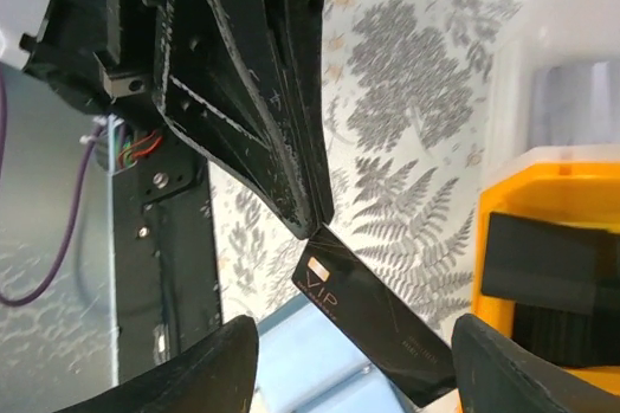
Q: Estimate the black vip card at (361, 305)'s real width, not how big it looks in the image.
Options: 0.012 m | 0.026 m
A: 0.026 m
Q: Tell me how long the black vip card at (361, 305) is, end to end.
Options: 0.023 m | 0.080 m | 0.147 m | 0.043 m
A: 0.080 m
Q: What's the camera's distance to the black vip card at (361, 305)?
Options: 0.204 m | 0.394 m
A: 0.204 m
